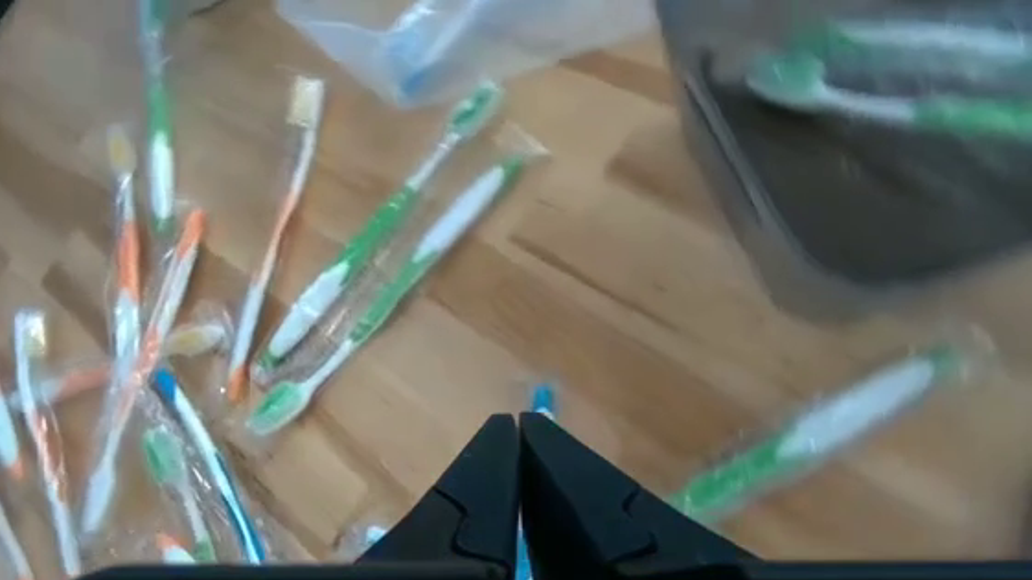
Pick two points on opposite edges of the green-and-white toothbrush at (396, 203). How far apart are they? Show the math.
True size ≈ 18.7 cm
Endpoints: (259, 366), (496, 85)
Size in the image = √((496 - 259)² + (366 - 85)²) = 368 px
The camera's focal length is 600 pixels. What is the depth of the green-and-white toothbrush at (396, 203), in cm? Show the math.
Depth = focal length × true size / size in the image = 600 × 18.7 / 368 = 30.5 cm
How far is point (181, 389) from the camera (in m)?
0.319
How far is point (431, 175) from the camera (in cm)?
30.3
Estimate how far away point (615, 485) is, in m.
0.075
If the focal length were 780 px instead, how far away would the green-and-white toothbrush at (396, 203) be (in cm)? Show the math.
Depth = focal length × true size / size in the image = 780 × 18.7 / 368 = 39.6 cm
